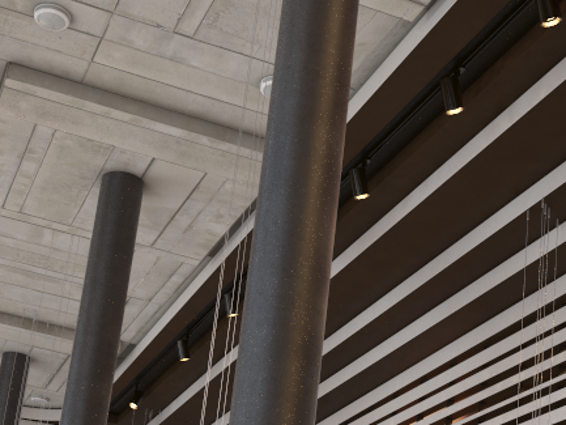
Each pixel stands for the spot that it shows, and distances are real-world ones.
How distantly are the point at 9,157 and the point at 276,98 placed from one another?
497 centimetres

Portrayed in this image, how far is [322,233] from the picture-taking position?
17.3ft

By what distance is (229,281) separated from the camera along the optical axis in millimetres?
11733

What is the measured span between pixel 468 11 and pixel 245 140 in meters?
2.46

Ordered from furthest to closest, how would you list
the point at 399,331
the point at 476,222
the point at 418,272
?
the point at 399,331 → the point at 418,272 → the point at 476,222

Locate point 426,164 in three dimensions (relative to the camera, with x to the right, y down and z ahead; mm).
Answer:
(1118, -359, 9341)

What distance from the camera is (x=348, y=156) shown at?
368 inches

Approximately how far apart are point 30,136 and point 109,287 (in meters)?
1.39

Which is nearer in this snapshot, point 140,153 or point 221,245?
point 140,153

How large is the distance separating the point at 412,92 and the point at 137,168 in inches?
103

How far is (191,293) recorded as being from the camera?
12.2 meters

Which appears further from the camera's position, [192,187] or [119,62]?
[192,187]

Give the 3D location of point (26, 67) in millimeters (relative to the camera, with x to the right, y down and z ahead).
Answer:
(-1958, -1094, 9022)

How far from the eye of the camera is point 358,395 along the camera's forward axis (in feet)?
42.0

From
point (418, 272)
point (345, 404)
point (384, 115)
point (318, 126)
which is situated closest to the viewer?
point (318, 126)

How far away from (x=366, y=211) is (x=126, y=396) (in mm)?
6910

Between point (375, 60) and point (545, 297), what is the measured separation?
8.54 feet

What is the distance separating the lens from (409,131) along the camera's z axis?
30.2ft

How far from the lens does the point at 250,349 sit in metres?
5.01

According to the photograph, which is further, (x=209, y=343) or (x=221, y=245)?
(x=209, y=343)

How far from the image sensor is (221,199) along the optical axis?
1031 centimetres

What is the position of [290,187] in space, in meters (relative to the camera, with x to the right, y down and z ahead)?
(0.03, -0.11, 5.32)

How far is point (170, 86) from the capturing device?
29.8ft
